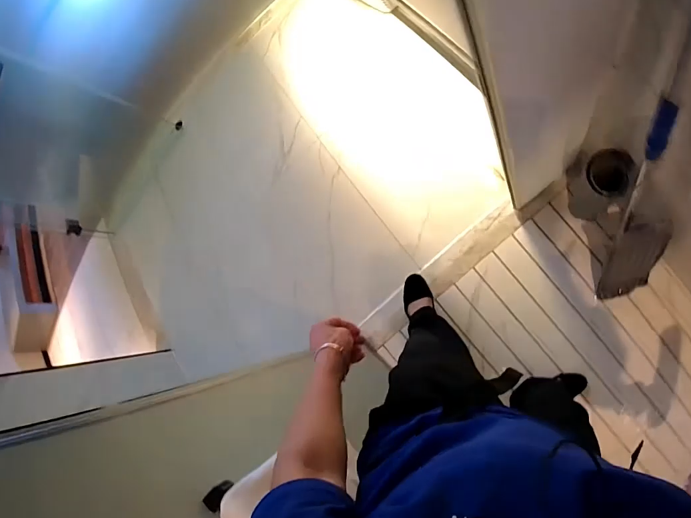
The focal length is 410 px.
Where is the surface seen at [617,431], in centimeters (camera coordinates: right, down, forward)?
(78.2, 54.2, 94.9)

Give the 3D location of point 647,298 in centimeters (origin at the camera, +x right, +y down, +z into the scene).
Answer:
(88.4, 11.9, 96.5)

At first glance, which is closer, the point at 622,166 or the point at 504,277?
the point at 622,166

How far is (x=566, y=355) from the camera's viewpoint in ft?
3.574

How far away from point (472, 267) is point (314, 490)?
3.525 feet

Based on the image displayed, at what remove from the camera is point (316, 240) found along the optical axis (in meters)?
1.459

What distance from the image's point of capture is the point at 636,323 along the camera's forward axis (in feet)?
3.225

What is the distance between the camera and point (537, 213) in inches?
44.86

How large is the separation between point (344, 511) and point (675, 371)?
1.218m

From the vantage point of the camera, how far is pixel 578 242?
106.8 cm

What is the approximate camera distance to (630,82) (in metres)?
0.516

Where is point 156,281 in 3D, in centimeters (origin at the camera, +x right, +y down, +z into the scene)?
(-91.2, 9.6, 177.9)

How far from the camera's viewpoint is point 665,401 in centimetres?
91.6

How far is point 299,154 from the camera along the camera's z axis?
1.519 metres

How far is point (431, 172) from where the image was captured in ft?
4.302

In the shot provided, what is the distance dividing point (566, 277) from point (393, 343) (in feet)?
1.933

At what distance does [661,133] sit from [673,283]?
76.2cm

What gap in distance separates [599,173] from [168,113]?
73.92 inches

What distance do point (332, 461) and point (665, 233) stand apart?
870mm

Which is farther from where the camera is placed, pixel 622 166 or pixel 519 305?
pixel 519 305
